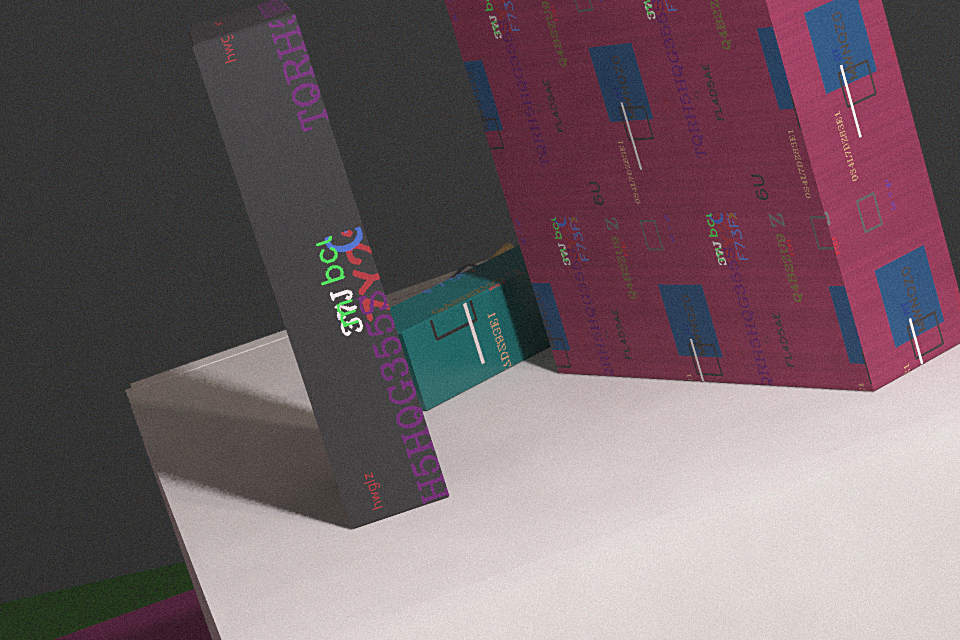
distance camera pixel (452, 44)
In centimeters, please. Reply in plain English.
Measured from the camera, pixel (452, 44) is 413.7 cm away.
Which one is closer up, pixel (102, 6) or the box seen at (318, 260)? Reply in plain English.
Comparing pixel (102, 6) with the box seen at (318, 260), the nearer to the camera is the box seen at (318, 260).
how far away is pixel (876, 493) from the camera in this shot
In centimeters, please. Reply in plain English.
In camera coordinates, pixel (876, 493) has a depth of 87.0 cm.
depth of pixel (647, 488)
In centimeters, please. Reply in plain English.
The distance from the camera to pixel (647, 488) is 90.6 cm.
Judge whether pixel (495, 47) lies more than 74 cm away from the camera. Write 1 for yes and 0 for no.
1
